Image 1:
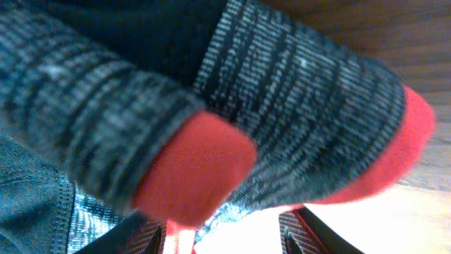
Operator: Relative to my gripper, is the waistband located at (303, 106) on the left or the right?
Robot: right
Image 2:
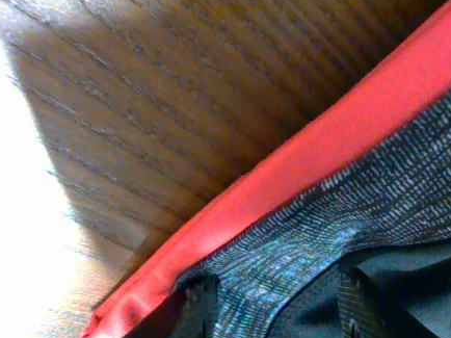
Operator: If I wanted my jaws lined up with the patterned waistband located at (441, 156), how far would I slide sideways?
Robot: right: 1.5 inches
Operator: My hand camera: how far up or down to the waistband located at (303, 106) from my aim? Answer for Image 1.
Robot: up: 2.0 inches
